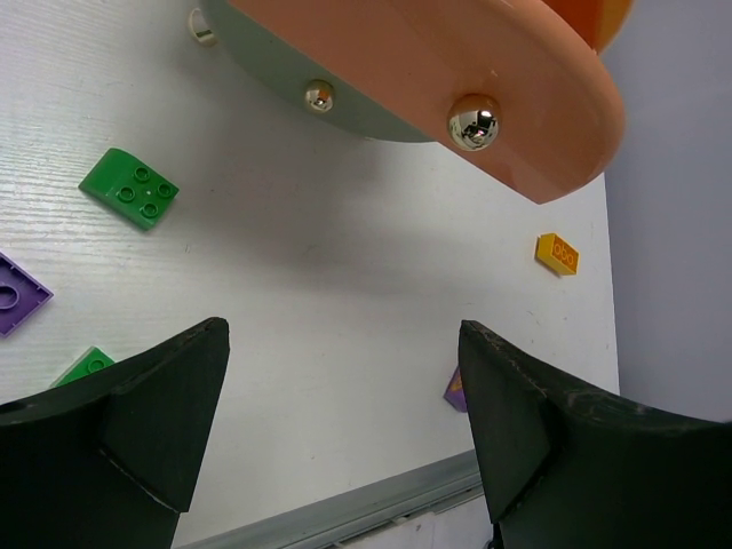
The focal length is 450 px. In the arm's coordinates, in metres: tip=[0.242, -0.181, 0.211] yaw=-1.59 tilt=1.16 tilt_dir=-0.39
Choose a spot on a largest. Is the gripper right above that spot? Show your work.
Largest: at (472, 120)
Going straight down, the gripper lands at: (165, 334)
Error right in the image ≈ 0.054 m
Error up in the image ≈ 0.085 m
Image right, in the arm's axes = (cos(yaw), sin(yaw)) = (cos(-1.59), sin(-1.59)) = (-0.019, -1.000)
Image up, in the arm's axes = (-sin(yaw), cos(yaw)) = (1.000, -0.019)
Move = error right × image right + error up × image up = 0.054 × (-0.019, -1.000) + 0.085 × (1.000, -0.019) = (0.084, -0.056) m
New position = tip + move = (0.242, -0.181) + (0.084, -0.056) = (0.326, -0.237) m
Distance to move = √(0.084² + (-0.056)²) = 0.101 m
Lined up (within 0.02 m)? 0.101 ≥ 0.02, so no
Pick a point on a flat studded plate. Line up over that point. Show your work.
Flat studded plate: at (129, 189)
Going straight down, the gripper lands at: (165, 334)
Error right in the image ≈ -0.034 m
Error up in the image ≈ 0.088 m
Image right, in the arm's axes = (cos(yaw), sin(yaw)) = (cos(-1.59), sin(-1.59)) = (-0.019, -1.000)
Image up, in the arm's axes = (-sin(yaw), cos(yaw)) = (1.000, -0.019)
Move = error right × image right + error up × image up = -0.034 × (-0.019, -1.000) + 0.088 × (1.000, -0.019) = (0.089, 0.032) m
New position = tip + move = (0.242, -0.181) + (0.089, 0.032) = (0.331, -0.149) m
Distance to move = √(0.089² + 0.032²) = 0.095 m
Lined up before moving (within 0.02 m)? 0.095 ≥ 0.02, so no
